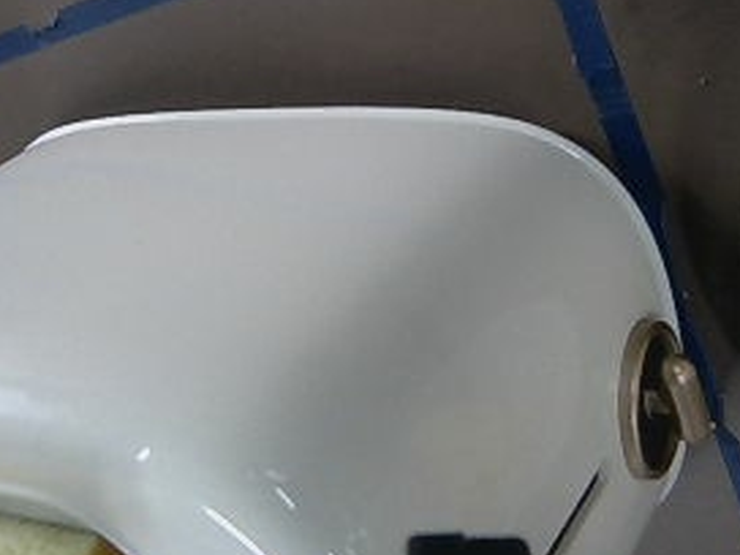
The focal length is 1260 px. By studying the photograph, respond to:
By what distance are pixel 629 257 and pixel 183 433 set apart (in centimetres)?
13.7

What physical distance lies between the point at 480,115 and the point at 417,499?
12.7cm

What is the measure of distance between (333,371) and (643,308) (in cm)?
10.5

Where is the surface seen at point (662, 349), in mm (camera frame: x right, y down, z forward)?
(73, 18, 315)

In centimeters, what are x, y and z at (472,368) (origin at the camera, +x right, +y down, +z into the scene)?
(2.1, 1.9, 26.6)

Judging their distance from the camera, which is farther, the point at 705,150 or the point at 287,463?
the point at 705,150

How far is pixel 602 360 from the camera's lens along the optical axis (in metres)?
0.303

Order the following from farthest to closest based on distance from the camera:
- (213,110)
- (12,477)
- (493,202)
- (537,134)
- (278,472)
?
1. (213,110)
2. (537,134)
3. (493,202)
4. (12,477)
5. (278,472)

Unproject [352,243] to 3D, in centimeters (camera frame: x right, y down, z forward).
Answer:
(-0.4, -0.8, 28.2)

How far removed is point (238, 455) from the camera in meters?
0.233

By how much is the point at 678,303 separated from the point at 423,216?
9.7cm

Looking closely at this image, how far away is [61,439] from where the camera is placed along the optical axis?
9.71 inches

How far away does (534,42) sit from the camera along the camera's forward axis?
33.4 centimetres

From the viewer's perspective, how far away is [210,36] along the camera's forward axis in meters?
0.386

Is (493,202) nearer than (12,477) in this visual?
No

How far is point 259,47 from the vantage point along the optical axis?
378 mm

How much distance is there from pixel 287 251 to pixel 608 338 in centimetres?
8.2

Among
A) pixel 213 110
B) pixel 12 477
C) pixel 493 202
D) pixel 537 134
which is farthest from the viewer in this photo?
pixel 213 110

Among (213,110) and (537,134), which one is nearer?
(537,134)

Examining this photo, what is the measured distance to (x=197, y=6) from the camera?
1.255 feet

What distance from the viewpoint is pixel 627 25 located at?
31.9 cm

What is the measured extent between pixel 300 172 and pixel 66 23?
0.430 ft

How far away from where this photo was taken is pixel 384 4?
0.350m
